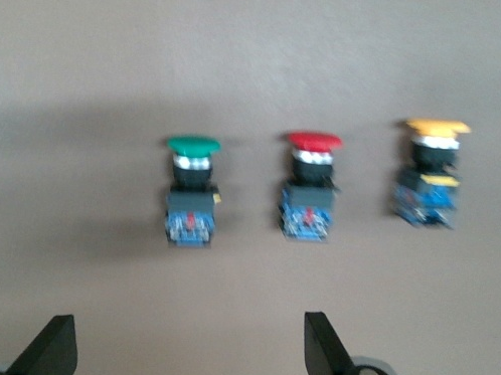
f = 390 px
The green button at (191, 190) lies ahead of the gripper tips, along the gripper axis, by 0.126m.
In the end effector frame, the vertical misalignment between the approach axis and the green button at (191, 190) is 0.037m up.
